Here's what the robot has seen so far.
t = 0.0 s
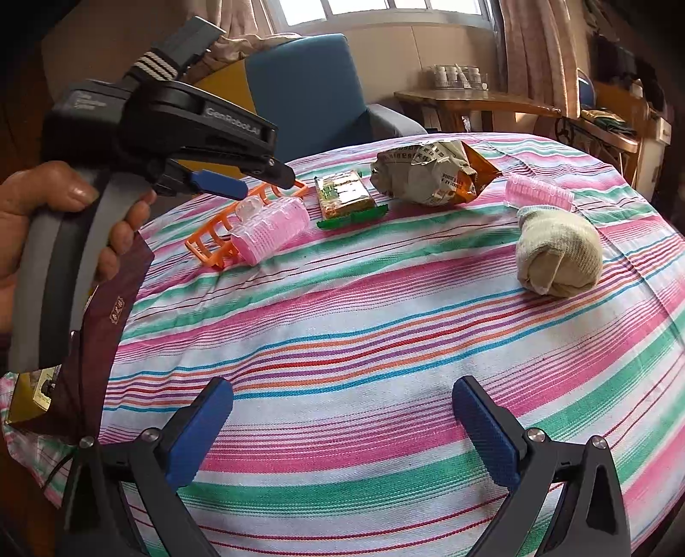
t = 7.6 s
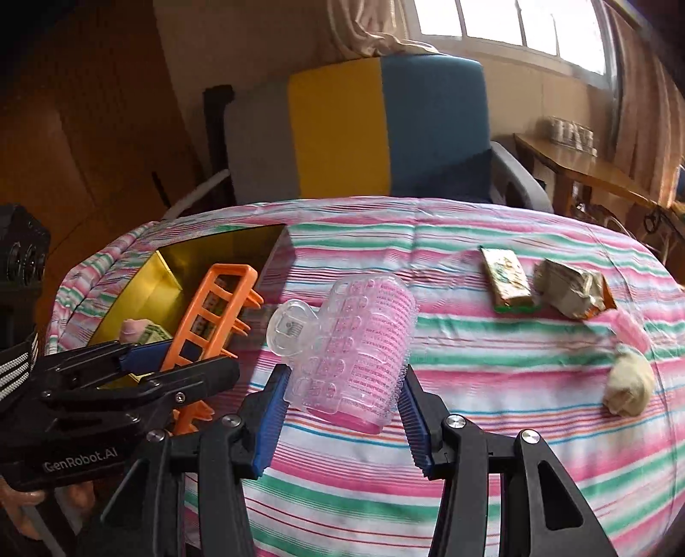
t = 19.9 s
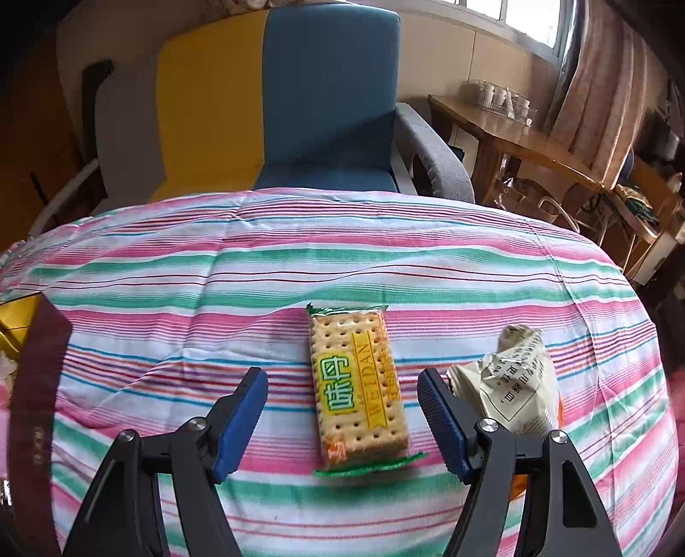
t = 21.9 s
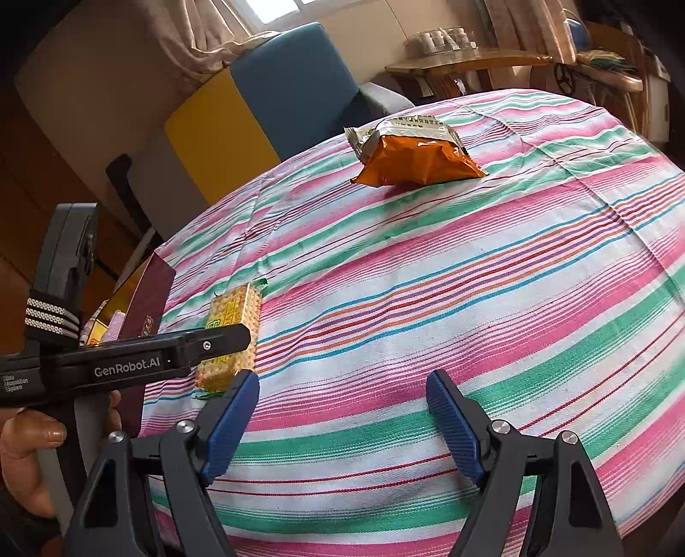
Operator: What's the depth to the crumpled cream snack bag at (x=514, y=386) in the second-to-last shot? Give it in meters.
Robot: 0.099 m
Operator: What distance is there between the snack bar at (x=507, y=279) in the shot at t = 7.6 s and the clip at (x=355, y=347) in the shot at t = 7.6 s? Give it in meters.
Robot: 0.240 m
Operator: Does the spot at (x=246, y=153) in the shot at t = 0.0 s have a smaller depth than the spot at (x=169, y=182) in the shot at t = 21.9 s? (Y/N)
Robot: Y
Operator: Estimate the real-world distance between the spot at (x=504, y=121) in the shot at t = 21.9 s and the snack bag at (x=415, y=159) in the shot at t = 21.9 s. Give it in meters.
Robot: 0.179 m
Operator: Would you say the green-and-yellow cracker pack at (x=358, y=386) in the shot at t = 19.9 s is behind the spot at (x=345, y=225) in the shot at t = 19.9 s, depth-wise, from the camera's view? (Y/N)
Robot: N
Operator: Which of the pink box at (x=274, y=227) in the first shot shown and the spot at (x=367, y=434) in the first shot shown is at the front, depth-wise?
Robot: the spot at (x=367, y=434) in the first shot shown
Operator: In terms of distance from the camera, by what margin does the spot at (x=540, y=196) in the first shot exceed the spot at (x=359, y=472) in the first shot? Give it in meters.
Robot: 0.064 m
